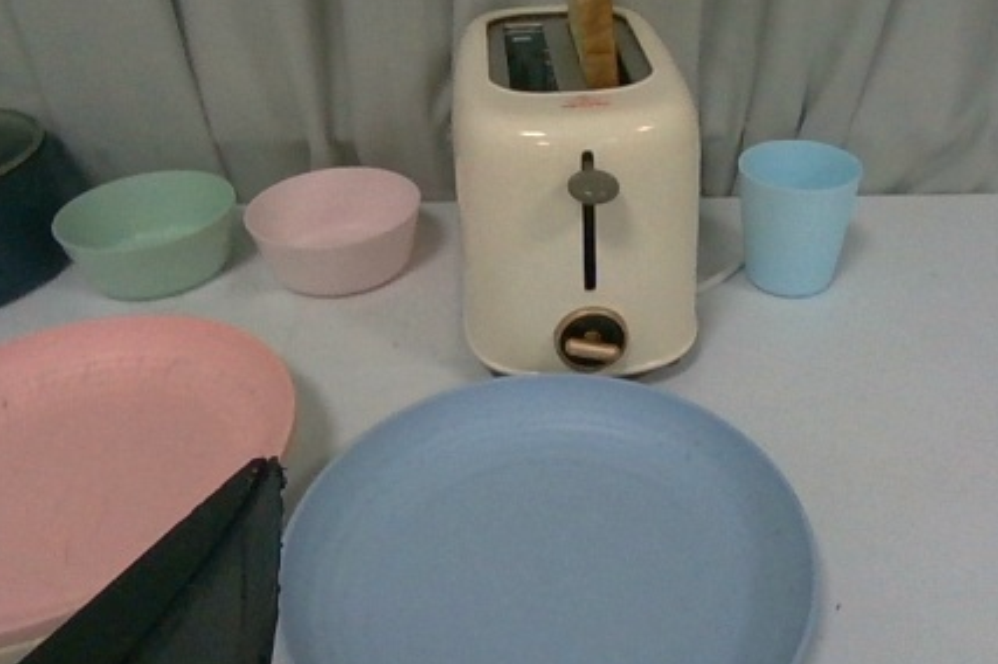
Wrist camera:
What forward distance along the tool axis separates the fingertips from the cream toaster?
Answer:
About 32.9 centimetres
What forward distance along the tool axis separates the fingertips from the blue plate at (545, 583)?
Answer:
About 20.3 centimetres
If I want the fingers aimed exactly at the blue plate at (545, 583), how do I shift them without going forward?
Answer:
Left 1.1 centimetres; down 25.7 centimetres
